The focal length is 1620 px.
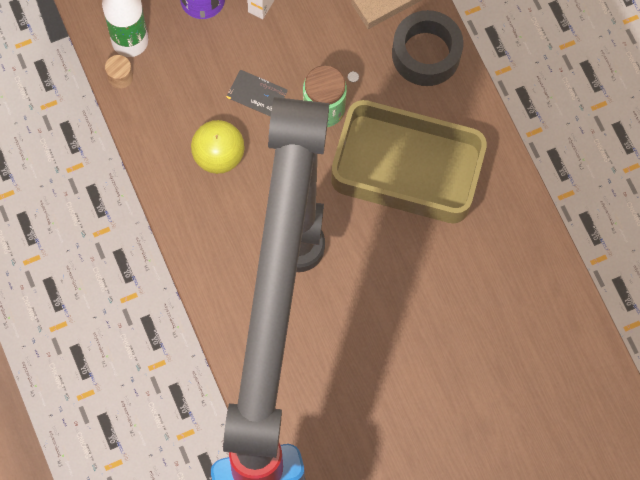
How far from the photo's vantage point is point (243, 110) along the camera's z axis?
2606mm

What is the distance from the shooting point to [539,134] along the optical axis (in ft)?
11.098

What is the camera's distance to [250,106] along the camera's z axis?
8.555ft

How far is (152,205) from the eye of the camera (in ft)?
8.384

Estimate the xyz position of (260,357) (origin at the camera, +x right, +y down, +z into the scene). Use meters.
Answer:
(-0.074, 0.146, 2.010)

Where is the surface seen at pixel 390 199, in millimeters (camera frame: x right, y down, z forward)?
(110, -63, 2527)

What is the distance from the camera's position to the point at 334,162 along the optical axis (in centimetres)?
252.6

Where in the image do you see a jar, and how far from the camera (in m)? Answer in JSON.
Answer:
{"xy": [327, 90], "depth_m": 2.504}

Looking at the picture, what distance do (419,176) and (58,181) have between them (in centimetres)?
102.9

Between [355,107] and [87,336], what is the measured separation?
0.947 meters

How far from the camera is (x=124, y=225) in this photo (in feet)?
10.849

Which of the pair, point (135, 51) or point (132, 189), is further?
point (132, 189)

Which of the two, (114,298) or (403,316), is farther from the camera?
(114,298)

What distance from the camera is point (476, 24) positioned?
11.336ft

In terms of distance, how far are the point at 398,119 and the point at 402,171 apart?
0.083 metres

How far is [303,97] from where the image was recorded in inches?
100.15

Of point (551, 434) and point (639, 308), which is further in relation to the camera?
point (639, 308)

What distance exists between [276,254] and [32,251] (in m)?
1.409
